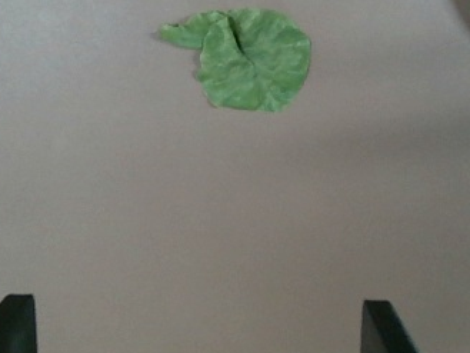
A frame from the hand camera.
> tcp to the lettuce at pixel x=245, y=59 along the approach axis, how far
Roughly 39.0 cm.
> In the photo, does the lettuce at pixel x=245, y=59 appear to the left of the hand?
No.
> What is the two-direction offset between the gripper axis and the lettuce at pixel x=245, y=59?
Right: 2.0 cm; up: 8.6 cm.
